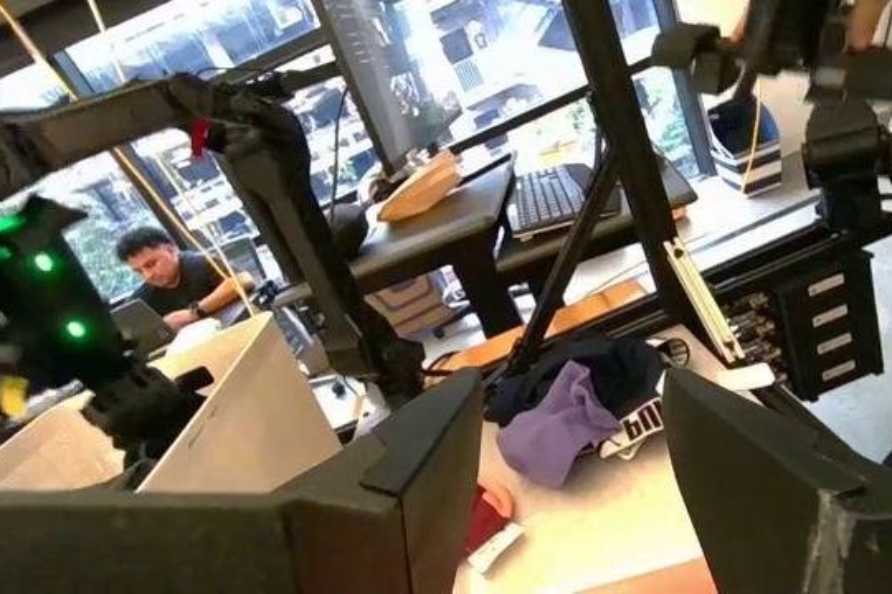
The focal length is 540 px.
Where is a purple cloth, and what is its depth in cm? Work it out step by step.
Position in the image: (569, 421)
Edge pixels: (518, 471), (594, 395)
Size in pixels = sqrt((594 - 518)**2 + (471 - 395)**2) = 107 px
True size ~ 9.8 cm
Depth = focal length * true size / size in pixels = 540 * 9.8 / 107 = 49.5 cm
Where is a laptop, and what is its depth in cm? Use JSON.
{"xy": [139, 322], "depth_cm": 205.1}
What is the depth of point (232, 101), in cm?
50.5
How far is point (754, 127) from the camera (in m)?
2.960
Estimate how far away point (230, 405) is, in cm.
45.0
